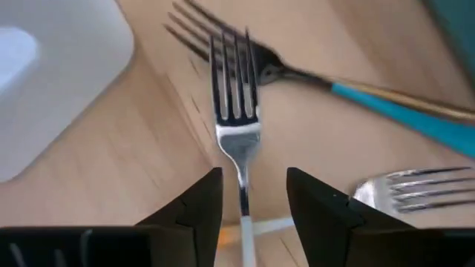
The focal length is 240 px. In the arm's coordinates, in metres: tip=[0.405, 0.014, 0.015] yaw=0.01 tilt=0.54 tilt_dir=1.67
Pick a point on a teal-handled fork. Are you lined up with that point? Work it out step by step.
Teal-handled fork: pixel (386, 100)
Going straight down, the gripper lands at: (257, 176)
Offset right in the picture ≈ 0.072 m
Offset up in the picture ≈ 0.041 m
Picture right, in the arm's axes = (cos(yaw), sin(yaw)) = (cos(0.01), sin(0.01)) = (1.000, 0.010)
Picture up, in the arm's axes = (-sin(yaw), cos(yaw)) = (-0.010, 1.000)
Move = offset right × picture right + offset up × picture up = 0.072 × (1.000, 0.010) + 0.041 × (-0.010, 1.000) = (0.072, 0.042) m
New position = tip + move = (0.405, 0.014) + (0.072, 0.042) = (0.477, 0.056) m
Distance to move = √(0.072² + 0.042²) = 0.083 m
Lined up (within 0.02 m)? 0.083 ≥ 0.02, so no
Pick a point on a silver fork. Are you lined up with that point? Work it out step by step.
Silver fork: pixel (237, 133)
Going straight down, the gripper lands at: (257, 176)
Offset right in the picture ≈ -0.010 m
Offset up in the picture ≈ 0.022 m
Picture right, in the arm's axes = (cos(yaw), sin(yaw)) = (cos(0.01), sin(0.01)) = (1.000, 0.010)
Picture up, in the arm's axes = (-sin(yaw), cos(yaw)) = (-0.010, 1.000)
Move = offset right × picture right + offset up × picture up = -0.010 × (1.000, 0.010) + 0.022 × (-0.010, 1.000) = (-0.010, 0.022) m
New position = tip + move = (0.405, 0.014) + (-0.010, 0.022) = (0.395, 0.036) m
Distance to move = √((-0.010)² + 0.022²) = 0.024 m
Lined up (within 0.02 m)? 0.024 ≥ 0.02, so no
